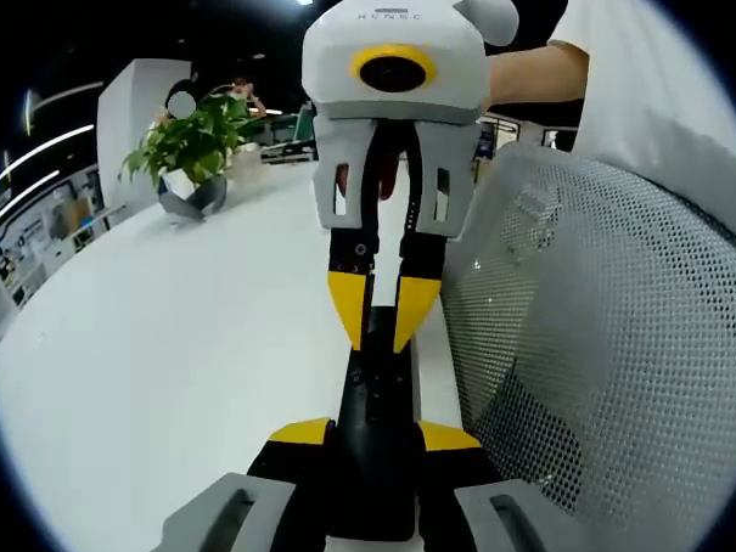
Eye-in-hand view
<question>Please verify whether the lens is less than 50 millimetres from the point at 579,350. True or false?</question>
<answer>false</answer>
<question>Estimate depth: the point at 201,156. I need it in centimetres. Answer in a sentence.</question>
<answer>The z-distance from the camera to the point at 201,156 is 45.7 centimetres.</answer>
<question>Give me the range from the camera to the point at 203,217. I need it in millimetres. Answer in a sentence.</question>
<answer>The point at 203,217 appears at a camera distance of 476 millimetres.</answer>
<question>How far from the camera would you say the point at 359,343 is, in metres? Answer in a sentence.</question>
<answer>The point at 359,343 appears at a camera distance of 0.156 metres.</answer>
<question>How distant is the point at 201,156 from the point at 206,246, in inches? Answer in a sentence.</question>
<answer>The actual distance between the point at 206,246 and the point at 201,156 is close to 11.5 inches.</answer>
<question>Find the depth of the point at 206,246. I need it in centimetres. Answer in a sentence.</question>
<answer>In this image, the depth of the point at 206,246 is roughly 34.5 centimetres.</answer>
